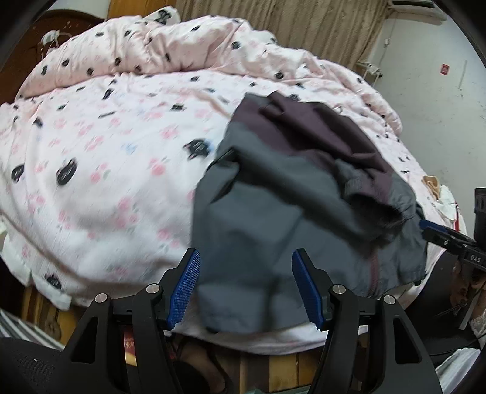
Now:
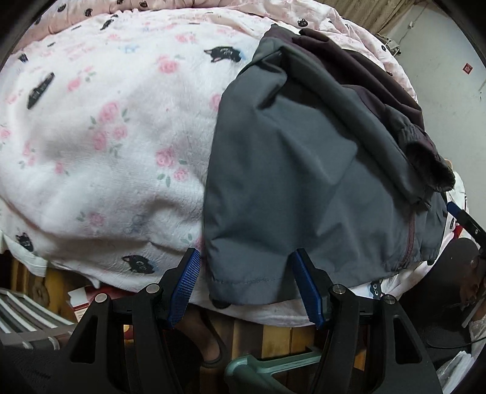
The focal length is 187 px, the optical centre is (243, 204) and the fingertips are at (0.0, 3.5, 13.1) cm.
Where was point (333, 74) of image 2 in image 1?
[290, 141]
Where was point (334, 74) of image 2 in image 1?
[292, 141]
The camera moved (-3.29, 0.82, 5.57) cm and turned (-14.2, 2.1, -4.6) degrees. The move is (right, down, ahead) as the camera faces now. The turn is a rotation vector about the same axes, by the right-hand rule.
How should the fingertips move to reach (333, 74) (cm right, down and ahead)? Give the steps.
Same point in image 1: (290, 141)
Lens distortion: too large to triangulate
Depth ≈ 13.6 cm
Right of the camera ≈ 8.9 cm
Down from the camera ≈ -13.1 cm
From the fingertips = (right, down, depth) - fingertips = (8.9, -13.1, 13.6) - (0.0, 3.5, 13.1) = (8.9, -16.6, 0.5) cm
Between the fingers? no
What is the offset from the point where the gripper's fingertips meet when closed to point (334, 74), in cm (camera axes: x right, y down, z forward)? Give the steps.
Same point in image 1: (292, 141)
Lens distortion: too large to triangulate
Depth ≈ 13.6 cm
Right of the camera ≈ 9.1 cm
Down from the camera ≈ -13.0 cm
From the fingertips = (right, down, depth) - fingertips = (9.1, -13.0, 13.6) - (0.0, 3.5, 13.1) = (9.1, -16.5, 0.5) cm
Between the fingers? no
